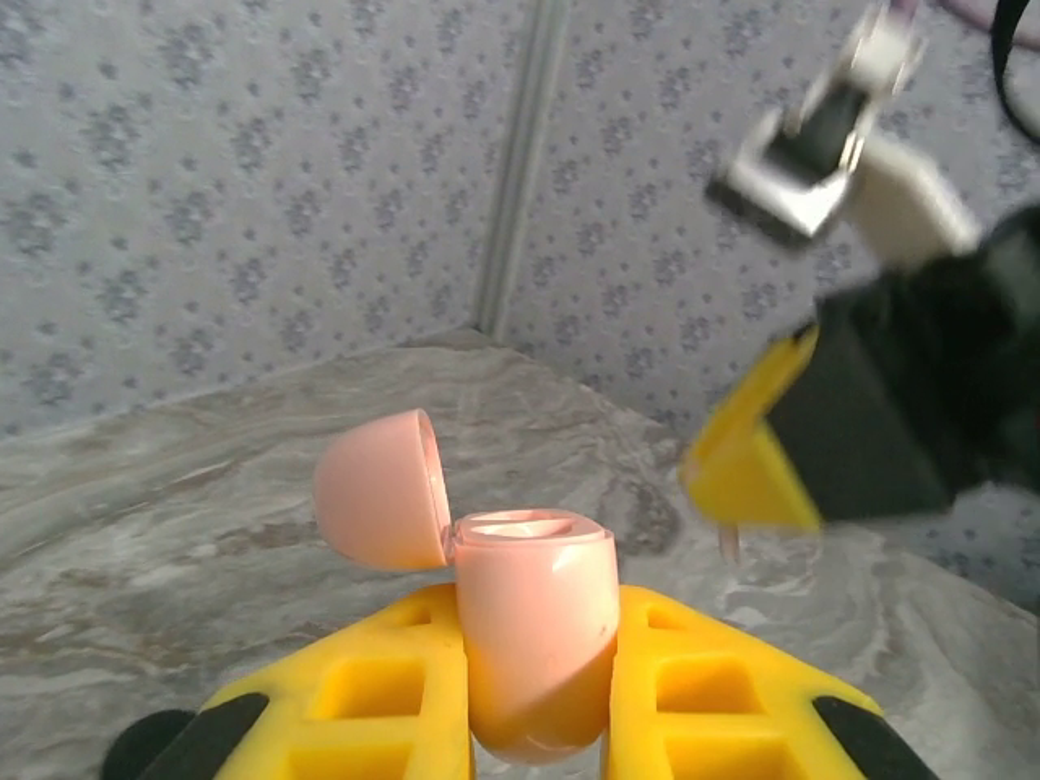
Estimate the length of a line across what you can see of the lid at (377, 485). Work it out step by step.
Actual size ≈ 1.9 cm
Edge pixels: (366, 422), (393, 569)
Size in pixels = √((393 − 366)² + (569 − 422)²) = 149 px
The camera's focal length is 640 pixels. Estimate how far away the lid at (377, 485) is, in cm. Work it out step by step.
Distance = focal length × actual size ÷ size in pixels = 640 × 1.9 ÷ 149 = 8.2 cm
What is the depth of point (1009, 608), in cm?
57.3
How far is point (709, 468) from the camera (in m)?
0.198
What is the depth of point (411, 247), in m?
0.790
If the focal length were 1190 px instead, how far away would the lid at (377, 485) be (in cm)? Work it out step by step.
Distance = focal length × actual size ÷ size in pixels = 1190 × 1.9 ÷ 149 = 15.2 cm
